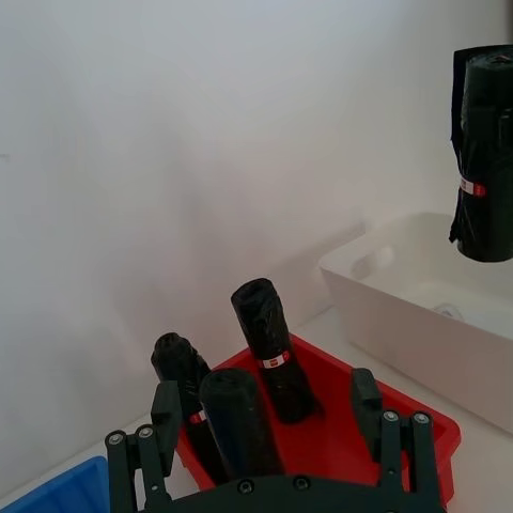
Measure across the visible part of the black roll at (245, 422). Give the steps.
Actual span ~ 3.9 cm
Edge pixels: (212, 433), (266, 416)
Span in pixels = sqrt((266 - 212)**2 + (433 - 416)**2) = 57 px
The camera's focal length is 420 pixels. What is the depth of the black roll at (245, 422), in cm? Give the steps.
Depth = focal length * actual span / span in pixels = 420 * 3.9 / 57 = 28.7 cm
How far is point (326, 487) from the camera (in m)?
0.120
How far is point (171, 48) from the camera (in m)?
0.479
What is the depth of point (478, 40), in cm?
73.0
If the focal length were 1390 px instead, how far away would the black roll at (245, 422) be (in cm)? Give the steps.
Depth = focal length * actual span / span in pixels = 1390 * 3.9 / 57 = 95.1 cm
